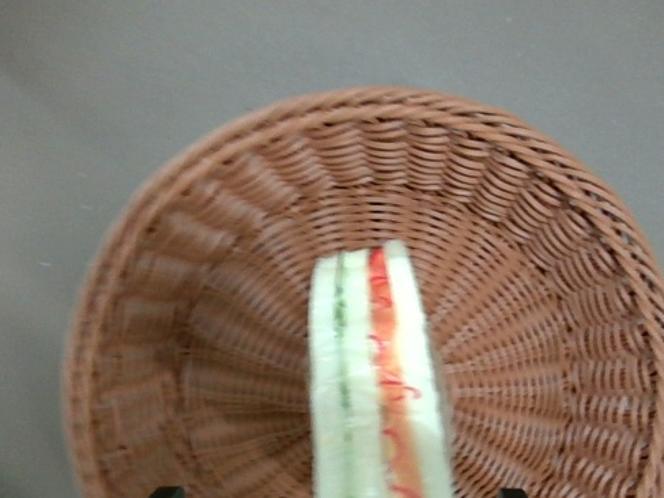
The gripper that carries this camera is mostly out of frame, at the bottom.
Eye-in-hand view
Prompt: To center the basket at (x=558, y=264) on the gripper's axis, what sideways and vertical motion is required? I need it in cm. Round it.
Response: right by 10, up by 7

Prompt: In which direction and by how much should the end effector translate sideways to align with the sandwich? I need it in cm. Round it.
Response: right by 1

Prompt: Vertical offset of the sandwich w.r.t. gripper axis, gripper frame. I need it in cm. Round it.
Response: up by 2

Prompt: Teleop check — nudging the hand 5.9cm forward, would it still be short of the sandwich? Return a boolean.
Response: false

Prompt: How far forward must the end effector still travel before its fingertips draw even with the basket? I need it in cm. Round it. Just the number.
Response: 12

